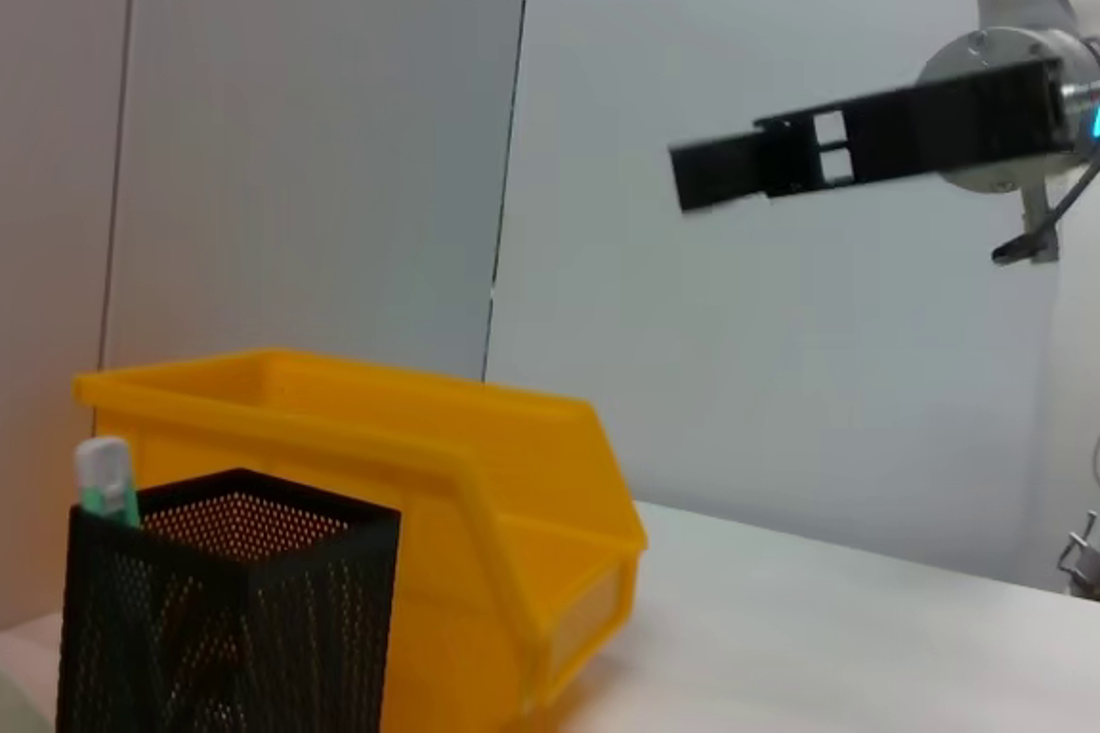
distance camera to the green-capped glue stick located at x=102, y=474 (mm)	349
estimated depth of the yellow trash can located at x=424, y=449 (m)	0.428
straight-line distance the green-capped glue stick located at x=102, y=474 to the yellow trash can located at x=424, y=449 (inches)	4.7
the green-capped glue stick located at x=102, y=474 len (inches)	1.0
